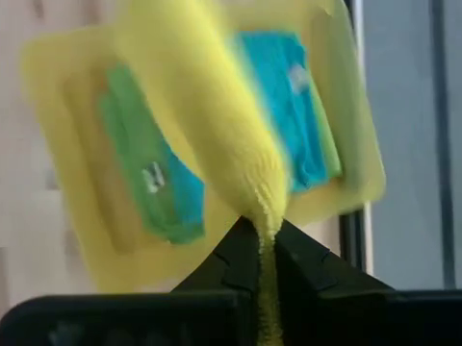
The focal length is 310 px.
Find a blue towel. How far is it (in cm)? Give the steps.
Pixel: (274, 51)
Edge pixels: (267, 32), (321, 184)
Apparent span = √((321 - 267)² + (184 - 32)²) = 161 px
Actual span ≈ 15.6 cm
Depth = focal length · actual span / apparent span = 310 · 15.6 / 161 = 30.0 cm
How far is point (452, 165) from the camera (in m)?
1.553
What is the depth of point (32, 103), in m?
0.263
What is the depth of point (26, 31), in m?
0.261
